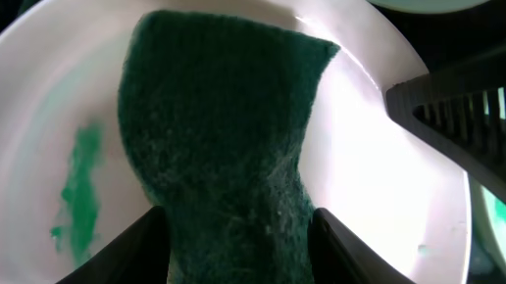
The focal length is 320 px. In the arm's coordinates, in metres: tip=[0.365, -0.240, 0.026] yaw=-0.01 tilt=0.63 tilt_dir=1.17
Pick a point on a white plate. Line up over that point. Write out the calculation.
White plate: at (37, 86)
Where the gripper would land: (237, 224)
Gap right in the picture ≈ -0.061 m
Gap up in the picture ≈ 0.042 m
Picture right, in the arm's axes = (cos(yaw), sin(yaw)) = (cos(-0.01), sin(-0.01)) = (1.000, -0.010)
Picture up, in the arm's axes = (-sin(yaw), cos(yaw)) = (0.010, 1.000)
Move = gap right × picture right + gap up × picture up = -0.061 × (1.000, -0.010) + 0.042 × (0.010, 1.000) = (-0.061, 0.043) m
Target = tip + move = (0.365, -0.240) + (-0.061, 0.043) = (0.304, -0.197) m
Distance to move = √((-0.061)² + 0.043²) = 0.075 m
Lined up before moving (within 0.02 m)? 0.075 ≥ 0.02, so no
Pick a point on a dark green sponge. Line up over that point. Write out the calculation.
Dark green sponge: at (223, 71)
Where the gripper would land: (237, 224)
Gap right in the picture ≈ -0.006 m
Gap up in the picture ≈ 0.045 m
Picture right, in the arm's axes = (cos(yaw), sin(yaw)) = (cos(-0.01), sin(-0.01)) = (1.000, -0.010)
Picture up, in the arm's axes = (-sin(yaw), cos(yaw)) = (0.010, 1.000)
Move = gap right × picture right + gap up × picture up = -0.006 × (1.000, -0.010) + 0.045 × (0.010, 1.000) = (-0.006, 0.045) m
Target = tip + move = (0.365, -0.240) + (-0.006, 0.045) = (0.359, -0.195) m
Distance to move = √((-0.006)² + 0.045²) = 0.045 m
Lined up before moving (within 0.02 m)? 0.045 ≥ 0.02, so no
